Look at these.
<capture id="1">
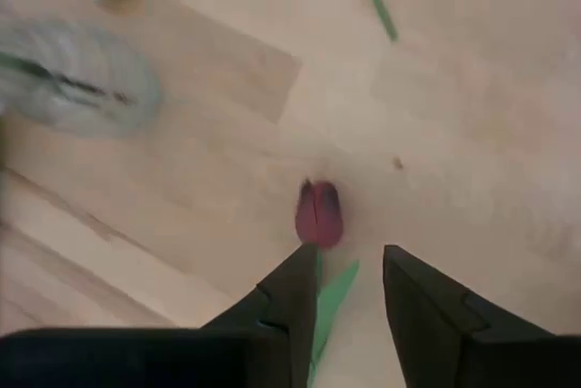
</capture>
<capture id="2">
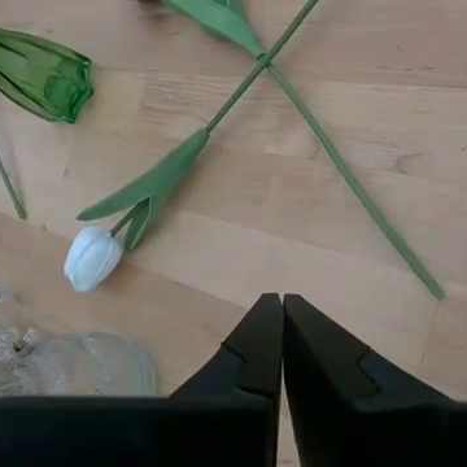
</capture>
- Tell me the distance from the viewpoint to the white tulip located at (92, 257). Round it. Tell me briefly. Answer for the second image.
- Somewhere near 28 cm.
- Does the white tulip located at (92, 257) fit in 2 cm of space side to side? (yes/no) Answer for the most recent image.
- No
